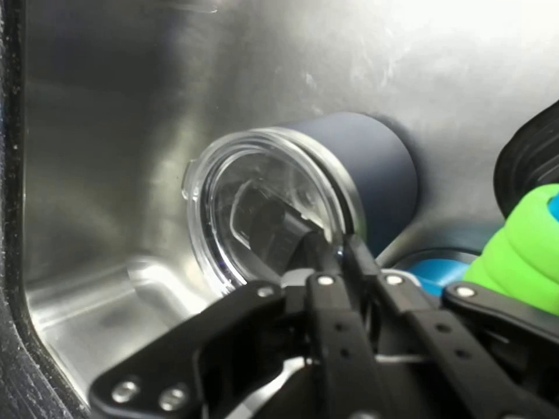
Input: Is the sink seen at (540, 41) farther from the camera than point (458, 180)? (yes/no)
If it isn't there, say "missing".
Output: no
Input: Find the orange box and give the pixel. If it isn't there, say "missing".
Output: missing
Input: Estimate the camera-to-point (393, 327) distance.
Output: 11.4 cm
